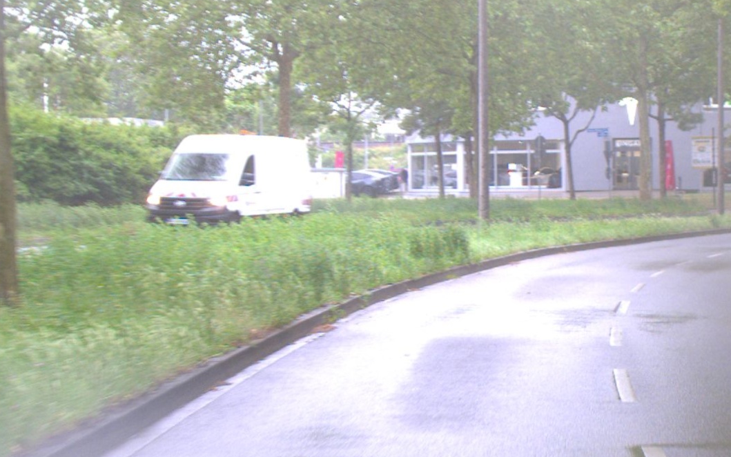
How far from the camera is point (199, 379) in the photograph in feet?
52.9

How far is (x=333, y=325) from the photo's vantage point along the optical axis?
23.5 m

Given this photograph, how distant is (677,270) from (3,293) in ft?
65.7

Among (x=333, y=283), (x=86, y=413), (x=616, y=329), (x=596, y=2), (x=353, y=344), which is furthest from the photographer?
(x=596, y=2)

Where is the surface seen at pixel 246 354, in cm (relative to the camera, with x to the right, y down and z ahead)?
(-92, 97, 1840)

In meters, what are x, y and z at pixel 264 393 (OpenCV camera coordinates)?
(-0.70, 1.14, 16.40)

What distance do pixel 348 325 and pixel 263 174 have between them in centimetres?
3148

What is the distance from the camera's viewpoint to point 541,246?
46394 millimetres

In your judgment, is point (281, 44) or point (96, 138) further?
point (96, 138)

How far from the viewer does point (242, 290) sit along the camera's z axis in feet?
71.8

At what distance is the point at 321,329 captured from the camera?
22.6 m

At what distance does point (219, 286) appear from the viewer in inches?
872

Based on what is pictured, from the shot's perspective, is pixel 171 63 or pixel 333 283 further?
pixel 171 63

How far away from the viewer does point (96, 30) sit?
56.7 m

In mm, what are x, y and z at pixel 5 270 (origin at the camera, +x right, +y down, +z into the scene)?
(-3643, 417, 24028)

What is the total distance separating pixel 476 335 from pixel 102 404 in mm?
9708

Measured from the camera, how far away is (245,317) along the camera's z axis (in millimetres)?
20424

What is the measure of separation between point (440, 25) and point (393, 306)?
44.5 metres

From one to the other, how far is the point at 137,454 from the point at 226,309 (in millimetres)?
6258

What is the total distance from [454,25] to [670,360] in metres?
51.5

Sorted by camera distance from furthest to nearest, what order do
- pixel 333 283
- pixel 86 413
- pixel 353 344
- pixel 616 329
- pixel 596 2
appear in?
pixel 596 2, pixel 333 283, pixel 616 329, pixel 353 344, pixel 86 413

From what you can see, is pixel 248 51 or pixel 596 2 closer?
pixel 248 51

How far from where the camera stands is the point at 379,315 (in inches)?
1006
